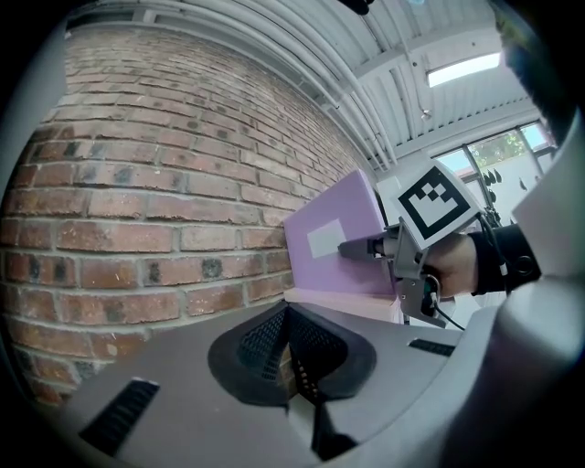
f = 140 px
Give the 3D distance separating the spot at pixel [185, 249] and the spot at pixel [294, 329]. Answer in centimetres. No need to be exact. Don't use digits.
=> Twenty-three centimetres
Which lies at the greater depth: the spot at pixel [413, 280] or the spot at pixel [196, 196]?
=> The spot at pixel [196, 196]
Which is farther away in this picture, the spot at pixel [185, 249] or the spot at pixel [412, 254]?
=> The spot at pixel [185, 249]
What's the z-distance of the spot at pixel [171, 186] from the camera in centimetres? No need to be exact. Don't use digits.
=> Twenty-one centimetres
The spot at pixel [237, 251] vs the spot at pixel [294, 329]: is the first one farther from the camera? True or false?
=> True
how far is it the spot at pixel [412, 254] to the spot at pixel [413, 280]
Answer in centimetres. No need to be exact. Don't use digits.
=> Three centimetres
